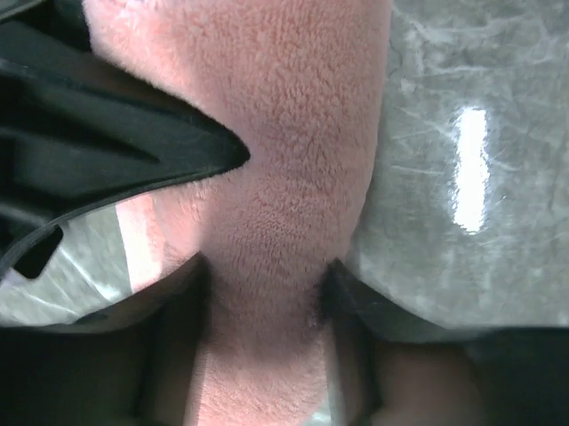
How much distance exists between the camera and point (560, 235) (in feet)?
0.483

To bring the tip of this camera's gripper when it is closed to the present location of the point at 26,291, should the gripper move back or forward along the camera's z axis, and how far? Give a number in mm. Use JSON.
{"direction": "forward", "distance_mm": 106}

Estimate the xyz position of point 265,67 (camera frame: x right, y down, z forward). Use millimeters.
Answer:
(-6, -46, 107)

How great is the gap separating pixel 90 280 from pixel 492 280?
0.240m

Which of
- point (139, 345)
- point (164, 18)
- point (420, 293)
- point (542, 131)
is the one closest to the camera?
point (139, 345)

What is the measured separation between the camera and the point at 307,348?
137mm

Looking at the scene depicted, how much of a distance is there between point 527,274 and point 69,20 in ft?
0.693

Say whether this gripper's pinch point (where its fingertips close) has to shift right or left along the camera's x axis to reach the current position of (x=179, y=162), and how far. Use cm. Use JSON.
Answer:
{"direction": "left", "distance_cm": 3.0}

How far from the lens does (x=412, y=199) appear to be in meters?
0.159

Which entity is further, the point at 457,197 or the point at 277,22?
the point at 457,197

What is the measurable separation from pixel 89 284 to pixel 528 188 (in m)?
0.258

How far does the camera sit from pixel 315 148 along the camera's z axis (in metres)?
0.120

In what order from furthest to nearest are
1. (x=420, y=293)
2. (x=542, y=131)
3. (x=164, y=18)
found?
(x=420, y=293), (x=542, y=131), (x=164, y=18)

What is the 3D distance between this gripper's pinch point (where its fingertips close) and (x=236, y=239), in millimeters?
25

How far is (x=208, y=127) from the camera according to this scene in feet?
0.369

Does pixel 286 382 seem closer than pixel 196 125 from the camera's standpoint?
No

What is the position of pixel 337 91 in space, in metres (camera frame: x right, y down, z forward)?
(0.018, -0.041, 0.115)

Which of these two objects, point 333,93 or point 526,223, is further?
point 526,223

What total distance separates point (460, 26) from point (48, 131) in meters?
0.149

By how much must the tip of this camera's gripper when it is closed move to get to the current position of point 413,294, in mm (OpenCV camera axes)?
(71, 22, 25)

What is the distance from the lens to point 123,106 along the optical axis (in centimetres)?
10.4

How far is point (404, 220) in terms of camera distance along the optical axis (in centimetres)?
16.3

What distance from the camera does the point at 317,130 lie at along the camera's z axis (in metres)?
0.118

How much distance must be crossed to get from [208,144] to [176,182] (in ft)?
0.067

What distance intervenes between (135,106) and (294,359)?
10.8 cm

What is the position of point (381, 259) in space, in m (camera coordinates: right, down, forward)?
(0.049, 0.022, 0.172)

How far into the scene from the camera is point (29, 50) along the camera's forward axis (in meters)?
0.090
